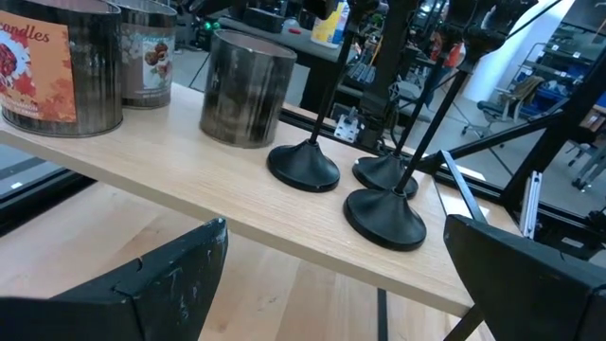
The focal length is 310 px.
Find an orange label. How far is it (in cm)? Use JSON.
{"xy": [36, 83], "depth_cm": 19.6}
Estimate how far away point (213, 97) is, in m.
0.264
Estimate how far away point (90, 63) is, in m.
0.206
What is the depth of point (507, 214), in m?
0.699
